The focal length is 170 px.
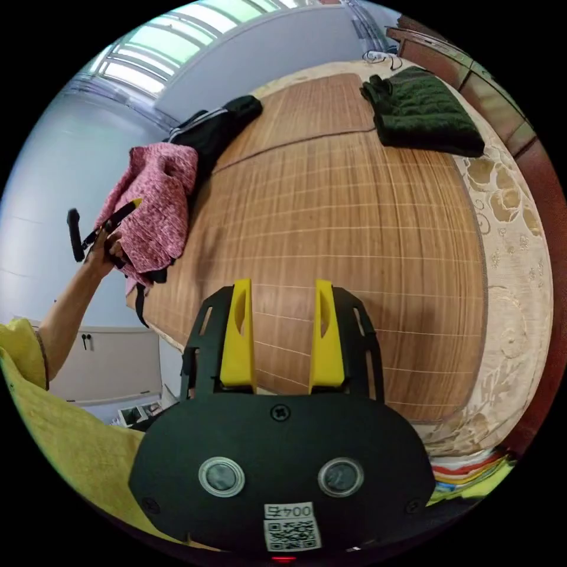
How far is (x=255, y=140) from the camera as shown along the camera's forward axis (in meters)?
0.550

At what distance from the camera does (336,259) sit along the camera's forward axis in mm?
343

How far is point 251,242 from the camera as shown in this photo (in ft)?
1.527

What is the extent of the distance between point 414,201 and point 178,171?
0.886 meters

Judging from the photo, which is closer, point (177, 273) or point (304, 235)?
point (304, 235)

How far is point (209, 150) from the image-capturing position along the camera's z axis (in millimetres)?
597

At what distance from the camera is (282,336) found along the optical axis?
39.7cm

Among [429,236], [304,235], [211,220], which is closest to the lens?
[429,236]

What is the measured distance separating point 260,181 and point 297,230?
0.254 meters

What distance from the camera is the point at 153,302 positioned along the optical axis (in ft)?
2.886

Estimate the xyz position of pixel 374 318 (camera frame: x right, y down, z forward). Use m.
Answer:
(0.176, 0.058, 0.293)

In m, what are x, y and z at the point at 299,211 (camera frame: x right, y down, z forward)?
(0.039, -0.199, 0.401)

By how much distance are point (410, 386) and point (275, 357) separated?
1.051 feet

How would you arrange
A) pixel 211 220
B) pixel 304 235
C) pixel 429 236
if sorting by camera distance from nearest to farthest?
pixel 429 236 → pixel 304 235 → pixel 211 220

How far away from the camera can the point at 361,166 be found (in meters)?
0.319

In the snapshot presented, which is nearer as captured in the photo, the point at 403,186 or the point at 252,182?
the point at 403,186

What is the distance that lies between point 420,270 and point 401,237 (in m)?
0.076

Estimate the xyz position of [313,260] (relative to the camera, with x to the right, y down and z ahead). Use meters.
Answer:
(0.066, -0.064, 0.374)

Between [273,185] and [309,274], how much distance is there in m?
0.313

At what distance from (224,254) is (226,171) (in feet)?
1.375

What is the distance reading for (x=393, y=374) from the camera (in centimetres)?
26.0

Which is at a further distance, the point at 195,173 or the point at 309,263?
the point at 195,173

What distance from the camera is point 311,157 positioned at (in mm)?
397
